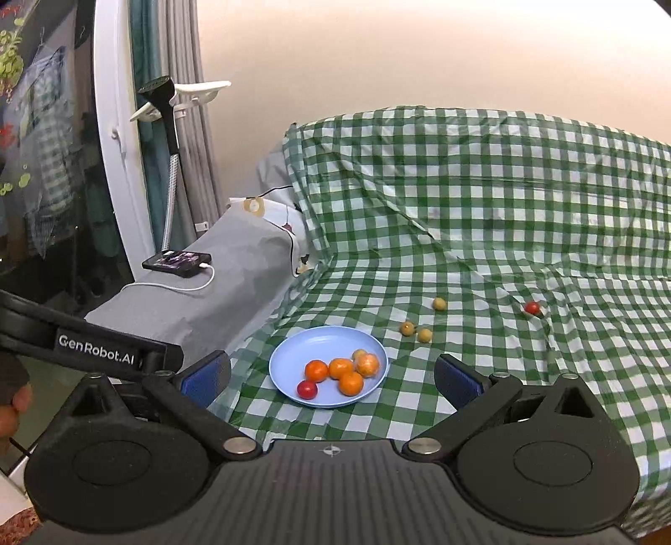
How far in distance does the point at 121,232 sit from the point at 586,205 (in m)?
1.618

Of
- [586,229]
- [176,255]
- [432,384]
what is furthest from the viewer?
[586,229]

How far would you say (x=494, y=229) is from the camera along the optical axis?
761 millimetres

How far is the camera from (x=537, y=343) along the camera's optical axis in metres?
0.502

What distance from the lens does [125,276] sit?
1214 mm

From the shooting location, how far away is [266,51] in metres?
0.900

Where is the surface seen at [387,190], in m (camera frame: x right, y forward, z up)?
(0.147, 0.825, 0.245)

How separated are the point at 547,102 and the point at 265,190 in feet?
3.011

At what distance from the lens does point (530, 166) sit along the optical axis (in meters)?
0.680

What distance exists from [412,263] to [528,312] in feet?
1.085

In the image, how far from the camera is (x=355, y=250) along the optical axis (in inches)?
34.62

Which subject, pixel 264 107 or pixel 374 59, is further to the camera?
pixel 264 107

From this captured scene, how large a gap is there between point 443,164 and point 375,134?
20.4 centimetres

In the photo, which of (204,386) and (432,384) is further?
(432,384)

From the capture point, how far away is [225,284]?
58.6 centimetres

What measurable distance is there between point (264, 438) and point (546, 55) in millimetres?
1193

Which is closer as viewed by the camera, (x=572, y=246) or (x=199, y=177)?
(x=572, y=246)

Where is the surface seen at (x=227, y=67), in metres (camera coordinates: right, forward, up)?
(-0.416, 0.969, 0.833)

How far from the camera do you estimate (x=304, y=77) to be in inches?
35.85

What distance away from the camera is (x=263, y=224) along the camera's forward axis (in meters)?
0.768

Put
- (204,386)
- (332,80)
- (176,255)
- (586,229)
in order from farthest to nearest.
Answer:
(332,80), (586,229), (176,255), (204,386)

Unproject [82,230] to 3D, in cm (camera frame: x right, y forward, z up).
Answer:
(-124.8, 118.2, 24.8)

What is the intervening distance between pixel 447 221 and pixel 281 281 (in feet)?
1.525
